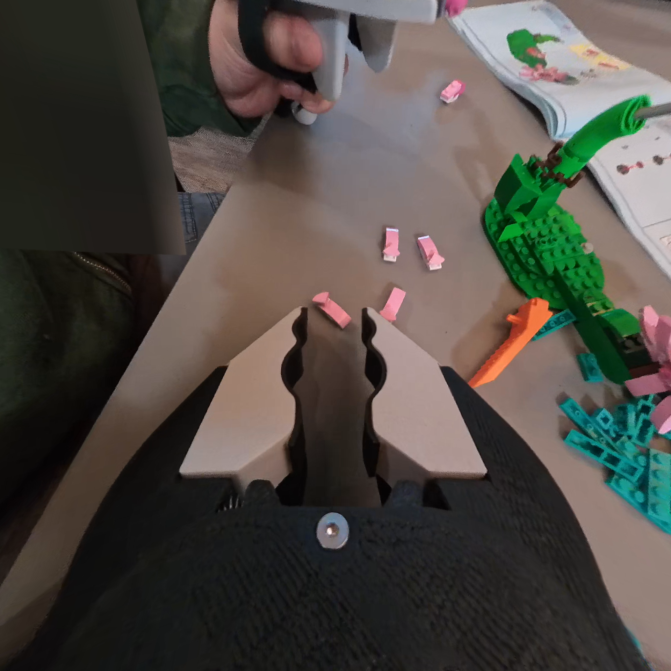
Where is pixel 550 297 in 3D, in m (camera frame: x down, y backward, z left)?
(-0.024, -0.176, -0.135)

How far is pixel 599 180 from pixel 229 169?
126.1cm

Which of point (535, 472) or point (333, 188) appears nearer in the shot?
point (535, 472)

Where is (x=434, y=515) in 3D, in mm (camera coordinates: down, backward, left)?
(33, -52, -18)

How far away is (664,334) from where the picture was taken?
106mm

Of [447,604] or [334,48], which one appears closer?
[447,604]

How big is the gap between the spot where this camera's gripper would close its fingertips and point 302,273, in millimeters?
39

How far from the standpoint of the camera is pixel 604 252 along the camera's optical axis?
19.5 centimetres

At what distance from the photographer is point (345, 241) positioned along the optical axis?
0.185 m

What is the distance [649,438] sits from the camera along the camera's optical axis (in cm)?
14.6

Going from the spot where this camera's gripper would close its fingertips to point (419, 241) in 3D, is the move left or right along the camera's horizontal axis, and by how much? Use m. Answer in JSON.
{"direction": "right", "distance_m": 0.055}

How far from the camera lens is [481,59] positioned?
0.267m

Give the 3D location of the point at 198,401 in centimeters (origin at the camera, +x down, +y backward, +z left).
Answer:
(1.9, -8.2, 4.0)

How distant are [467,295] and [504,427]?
0.396ft

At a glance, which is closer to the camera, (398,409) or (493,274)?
(398,409)

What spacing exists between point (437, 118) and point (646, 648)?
1.104 feet

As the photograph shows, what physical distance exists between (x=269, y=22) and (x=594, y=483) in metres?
0.275

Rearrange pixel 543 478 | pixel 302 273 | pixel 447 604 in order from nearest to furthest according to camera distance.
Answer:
pixel 447 604 < pixel 543 478 < pixel 302 273

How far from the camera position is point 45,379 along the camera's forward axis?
6.26 inches

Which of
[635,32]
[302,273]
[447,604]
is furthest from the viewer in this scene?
[635,32]

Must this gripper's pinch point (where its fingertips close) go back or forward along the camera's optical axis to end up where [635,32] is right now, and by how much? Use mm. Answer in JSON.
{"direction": "forward", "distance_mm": 147}

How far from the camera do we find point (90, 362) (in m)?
0.187

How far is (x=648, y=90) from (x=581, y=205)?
0.145 meters

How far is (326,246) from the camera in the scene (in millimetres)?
183

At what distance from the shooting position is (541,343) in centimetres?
16.8

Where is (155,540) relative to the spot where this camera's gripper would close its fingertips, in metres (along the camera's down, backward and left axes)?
(0.052, 0.101, 0.033)

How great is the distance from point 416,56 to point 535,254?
23.2cm
